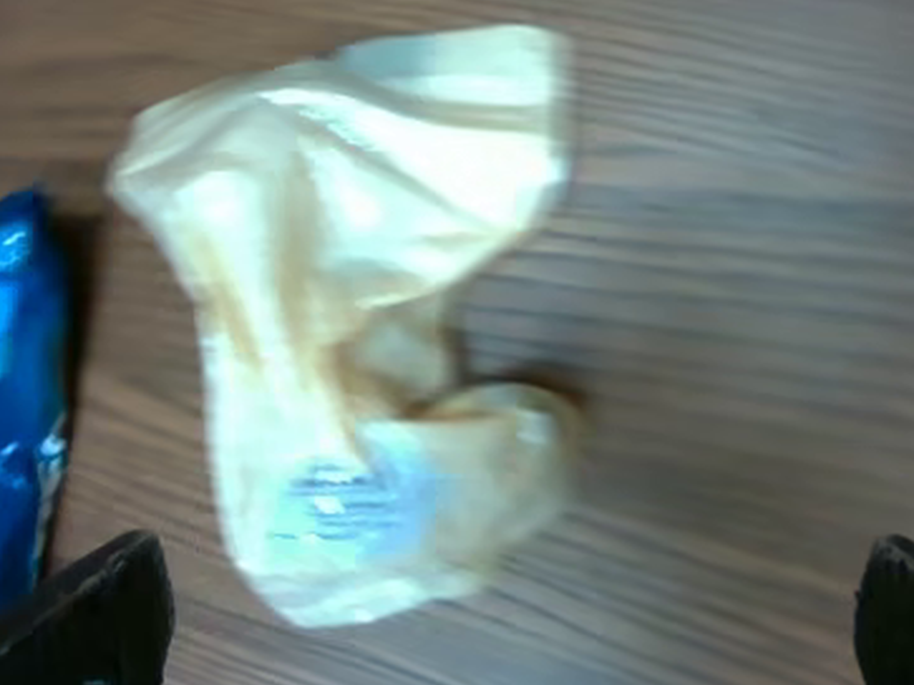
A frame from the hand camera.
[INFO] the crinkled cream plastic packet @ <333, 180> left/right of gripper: left
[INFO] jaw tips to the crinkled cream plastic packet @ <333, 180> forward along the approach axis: 157 mm
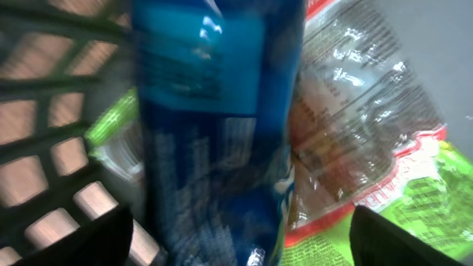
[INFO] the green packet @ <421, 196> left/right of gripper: right
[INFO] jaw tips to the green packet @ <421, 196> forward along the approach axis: 10 mm
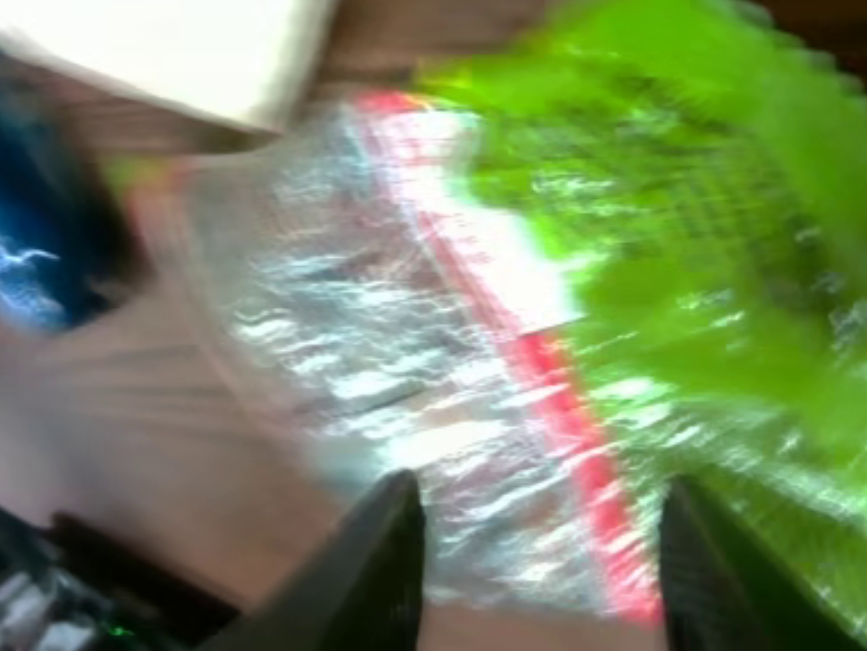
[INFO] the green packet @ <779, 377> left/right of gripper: right
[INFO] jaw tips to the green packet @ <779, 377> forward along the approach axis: 13 mm
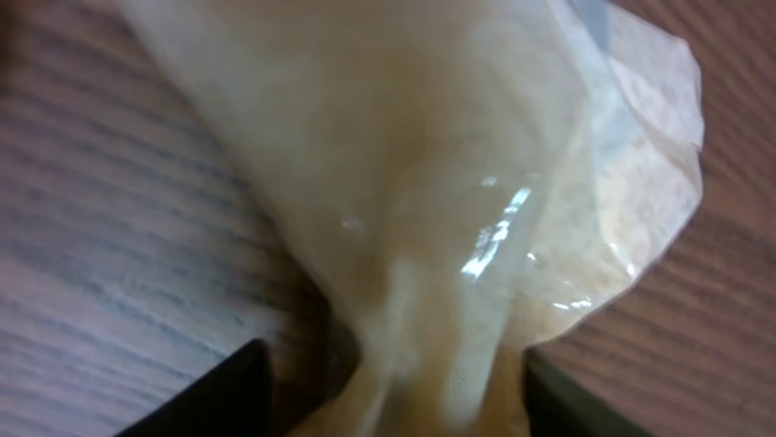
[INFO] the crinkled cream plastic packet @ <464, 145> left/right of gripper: right
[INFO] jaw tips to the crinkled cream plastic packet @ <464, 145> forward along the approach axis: 33 mm
